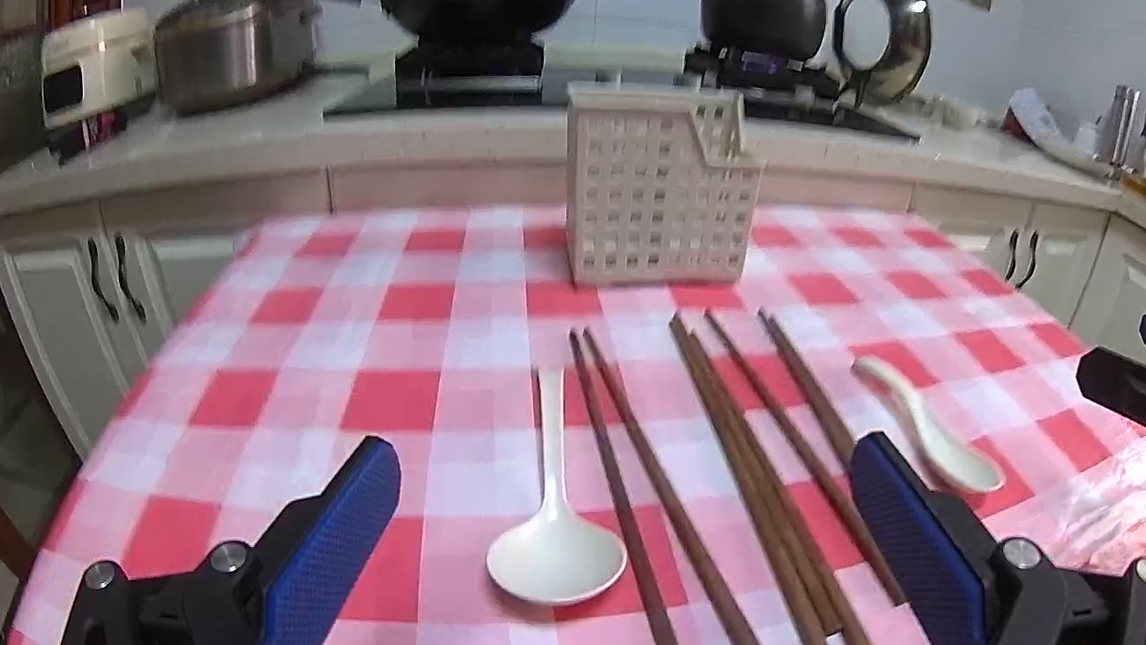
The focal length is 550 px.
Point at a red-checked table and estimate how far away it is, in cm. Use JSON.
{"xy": [417, 406], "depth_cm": 29.5}
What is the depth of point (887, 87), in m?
0.930
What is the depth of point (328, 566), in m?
0.076
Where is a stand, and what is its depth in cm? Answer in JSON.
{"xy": [884, 31], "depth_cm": 89.0}
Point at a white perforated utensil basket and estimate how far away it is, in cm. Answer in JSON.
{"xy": [659, 194], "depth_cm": 40.4}
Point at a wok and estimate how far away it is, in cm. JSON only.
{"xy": [483, 9], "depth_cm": 64.2}
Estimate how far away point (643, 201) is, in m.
0.400
